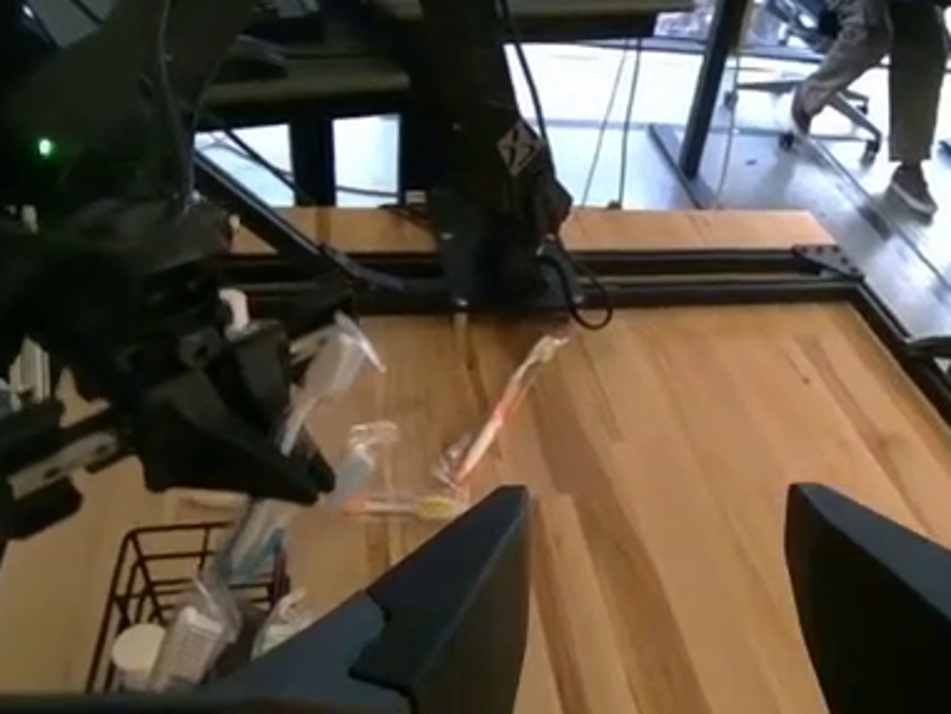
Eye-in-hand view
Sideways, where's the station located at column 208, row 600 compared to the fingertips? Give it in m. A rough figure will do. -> 0.16 left
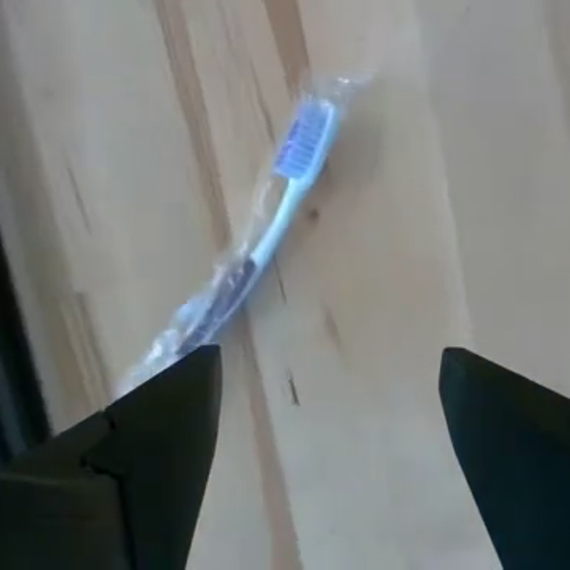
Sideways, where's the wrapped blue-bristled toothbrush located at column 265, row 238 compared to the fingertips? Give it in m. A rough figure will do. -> 0.02 left
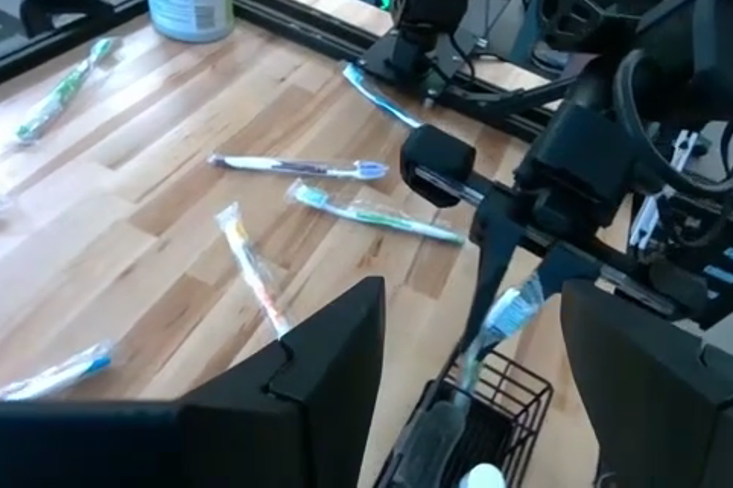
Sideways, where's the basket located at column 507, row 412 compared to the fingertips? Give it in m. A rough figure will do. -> 0.06 right
